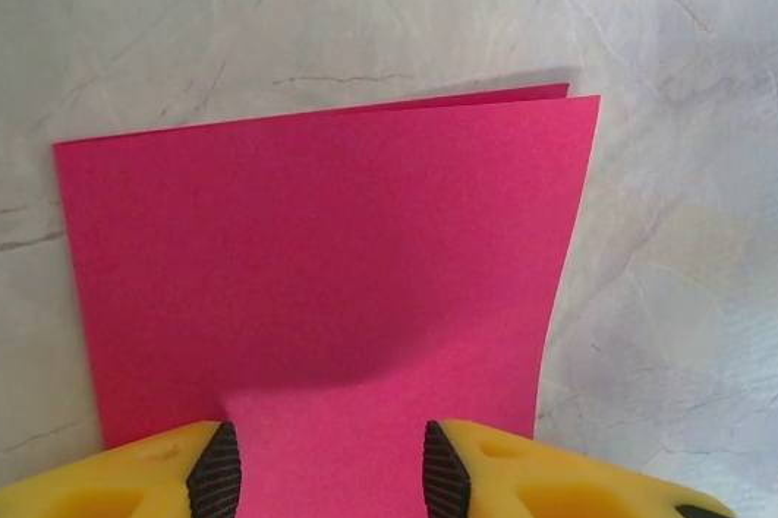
How far apart are the jaw tips and the paper at column 328, row 281? 2.7 cm
